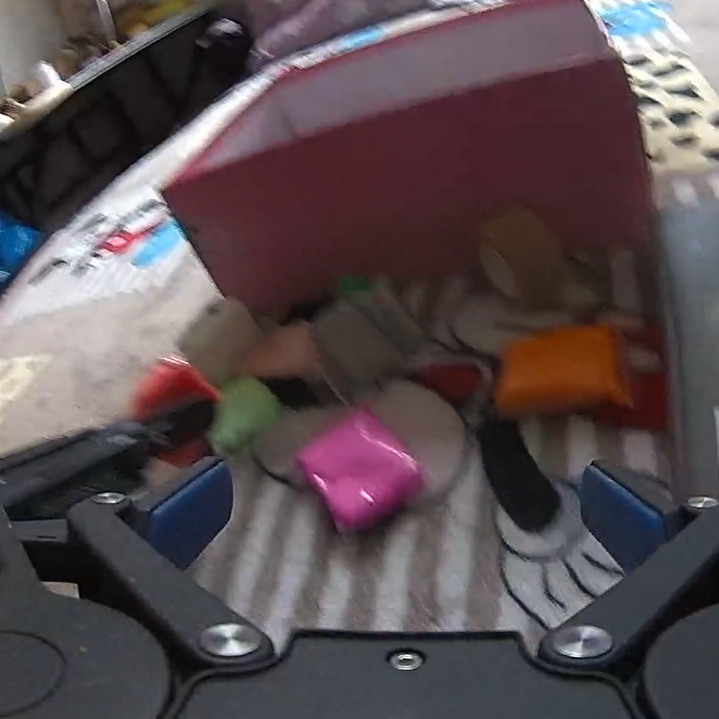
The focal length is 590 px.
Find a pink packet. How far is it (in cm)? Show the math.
Position in the image: (360, 468)
Opposite edges: (322, 500), (399, 440)
Size in the image = sqrt((399 - 322)^2 + (500 - 440)^2) = 98 px
Physical size: about 4.1 cm
Depth = focal length * physical size / size in the image = 590 * 4.1 / 98 = 24.7 cm
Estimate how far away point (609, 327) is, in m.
0.249
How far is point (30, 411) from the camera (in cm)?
40.6
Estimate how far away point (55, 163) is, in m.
1.769
